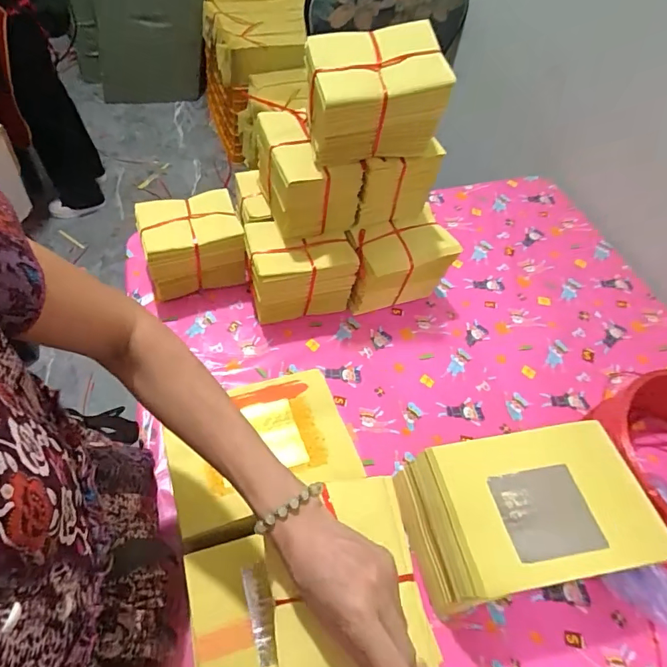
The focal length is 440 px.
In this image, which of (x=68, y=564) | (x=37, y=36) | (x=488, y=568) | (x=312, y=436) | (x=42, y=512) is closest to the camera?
(x=42, y=512)

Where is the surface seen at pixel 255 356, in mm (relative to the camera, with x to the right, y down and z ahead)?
(-137, 35, 743)

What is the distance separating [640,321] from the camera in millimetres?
920

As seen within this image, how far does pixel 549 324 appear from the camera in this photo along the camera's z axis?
883 mm

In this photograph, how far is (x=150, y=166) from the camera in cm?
200.2

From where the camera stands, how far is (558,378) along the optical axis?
0.83m

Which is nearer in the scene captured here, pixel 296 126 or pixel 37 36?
pixel 296 126

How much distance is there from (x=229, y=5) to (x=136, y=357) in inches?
85.47

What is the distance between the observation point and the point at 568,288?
93.7 cm

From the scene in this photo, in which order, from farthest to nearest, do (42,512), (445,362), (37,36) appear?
(37,36) → (445,362) → (42,512)

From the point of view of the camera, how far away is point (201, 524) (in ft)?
1.69

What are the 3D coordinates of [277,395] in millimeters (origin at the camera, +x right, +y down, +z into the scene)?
(-82, 81, 615)

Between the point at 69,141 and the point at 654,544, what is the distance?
6.224 ft

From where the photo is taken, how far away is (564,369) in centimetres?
84.0

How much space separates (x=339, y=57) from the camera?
0.59 metres

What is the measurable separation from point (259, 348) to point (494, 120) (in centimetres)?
55.3

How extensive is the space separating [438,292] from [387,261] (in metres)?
0.20

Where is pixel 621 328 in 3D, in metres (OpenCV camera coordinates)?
(0.508, -0.018, 0.896)

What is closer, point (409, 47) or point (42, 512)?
point (42, 512)

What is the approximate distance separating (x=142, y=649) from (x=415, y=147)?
64.8cm

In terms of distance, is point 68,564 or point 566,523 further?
point 566,523

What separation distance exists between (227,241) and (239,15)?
1.70 metres

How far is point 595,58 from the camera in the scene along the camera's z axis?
73.1 centimetres
